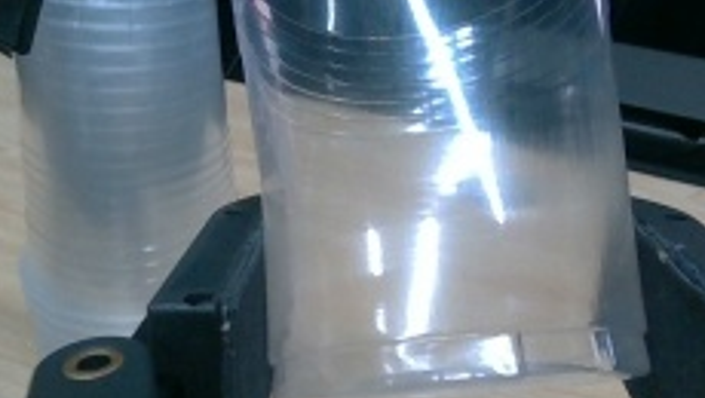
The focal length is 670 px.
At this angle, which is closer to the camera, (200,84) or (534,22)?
(534,22)

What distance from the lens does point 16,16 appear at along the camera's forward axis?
14.9 cm

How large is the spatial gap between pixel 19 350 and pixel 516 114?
28.8 centimetres

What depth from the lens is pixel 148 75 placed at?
16.5cm

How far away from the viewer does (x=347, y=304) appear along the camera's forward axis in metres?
0.074

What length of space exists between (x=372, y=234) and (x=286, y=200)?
1.2cm

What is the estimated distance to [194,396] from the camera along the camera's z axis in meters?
0.070

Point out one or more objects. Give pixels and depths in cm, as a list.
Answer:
- cup (436, 139): 7.6 cm

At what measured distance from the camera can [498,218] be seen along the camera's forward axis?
7.5 cm

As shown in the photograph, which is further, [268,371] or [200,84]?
[200,84]

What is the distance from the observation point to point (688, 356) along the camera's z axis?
0.075 meters

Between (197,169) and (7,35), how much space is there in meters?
0.056

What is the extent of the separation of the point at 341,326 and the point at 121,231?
121 millimetres

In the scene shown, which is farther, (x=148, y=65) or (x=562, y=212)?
(x=148, y=65)

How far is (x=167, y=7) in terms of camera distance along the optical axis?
16.3 cm

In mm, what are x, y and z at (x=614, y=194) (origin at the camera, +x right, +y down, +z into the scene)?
(32, -1, 81)

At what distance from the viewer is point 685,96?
1.608 meters

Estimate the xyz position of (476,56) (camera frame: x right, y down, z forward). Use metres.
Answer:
(0.014, -0.016, 0.076)
